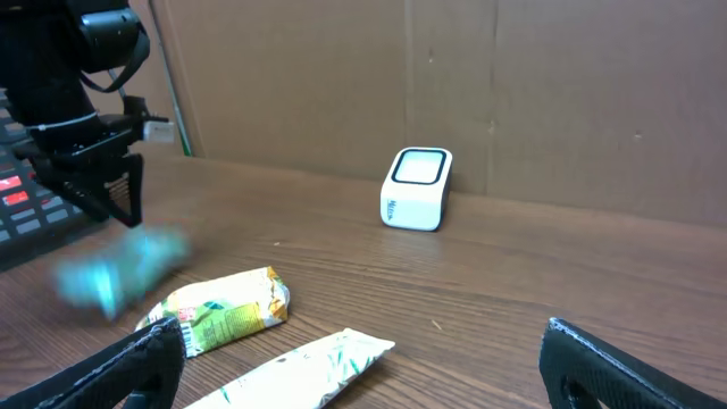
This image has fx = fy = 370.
[request] Pixel x=374, y=225 closer than pixel x=302, y=77?
A. No
B. Yes
[reply] B. Yes
[request] Which sits closer to the camera, the teal packet located at x=119, y=270 or pixel x=153, y=84, in this frame?
A. pixel x=153, y=84
B. the teal packet located at x=119, y=270
[reply] B. the teal packet located at x=119, y=270
[request] What is the Euclidean distance between the teal packet located at x=119, y=270 and pixel x=245, y=381?
A. 55.6 cm
B. 34.0 cm
[reply] B. 34.0 cm
[request] Estimate the distance from the camera to pixel x=520, y=211.
A. 96.4 cm
B. 56.7 cm
[reply] B. 56.7 cm
[request] Which one is deeper in the image, pixel x=483, y=96 or pixel x=31, y=370?
A. pixel x=31, y=370
B. pixel x=483, y=96
[reply] B. pixel x=483, y=96
[request] Where along the depth axis is pixel x=245, y=381, counting from the camera?
A. 53.0 cm
B. 104.7 cm
C. 26.8 cm
[reply] C. 26.8 cm
